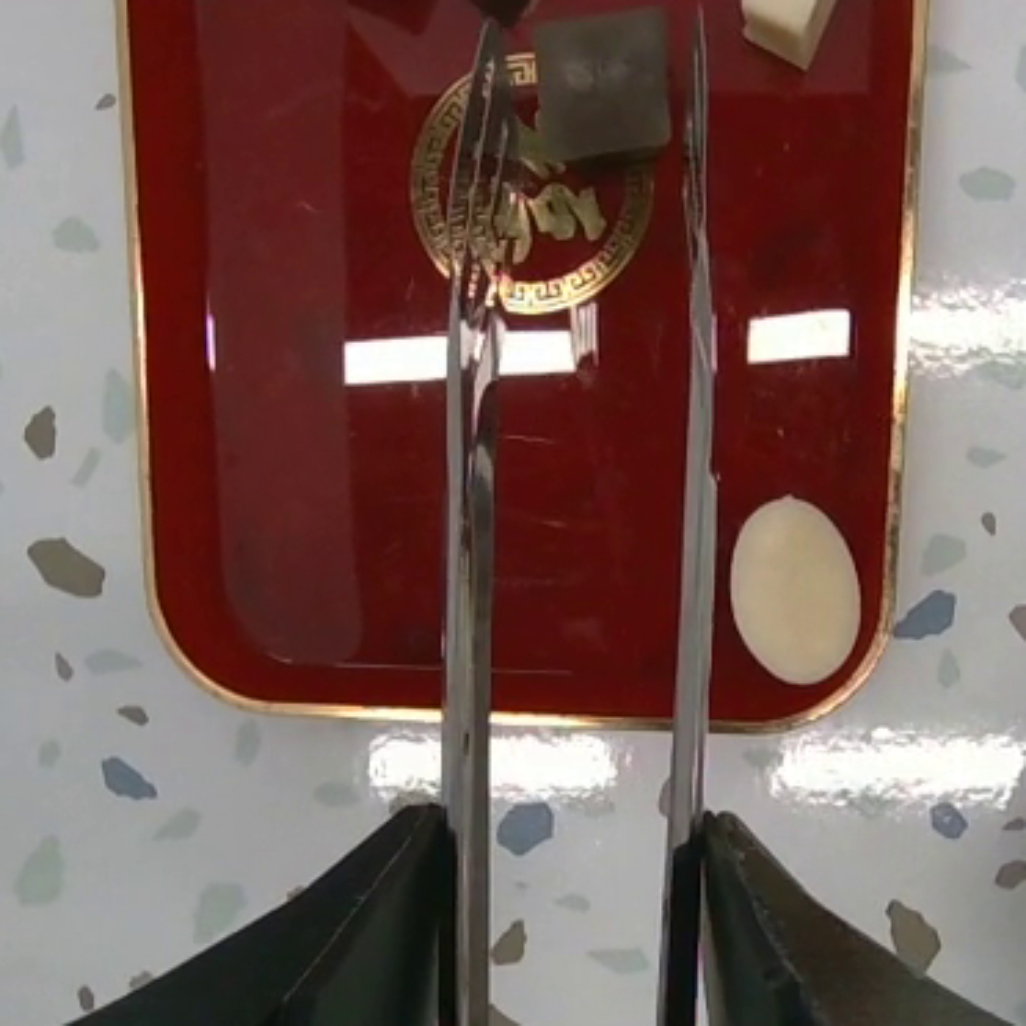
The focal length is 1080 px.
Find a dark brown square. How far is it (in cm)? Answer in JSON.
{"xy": [602, 64], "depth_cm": 21.5}
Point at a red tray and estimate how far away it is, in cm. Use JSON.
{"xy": [290, 106], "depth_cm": 24.1}
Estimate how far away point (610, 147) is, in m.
0.22
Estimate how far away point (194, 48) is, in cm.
24.0
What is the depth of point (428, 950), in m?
0.13
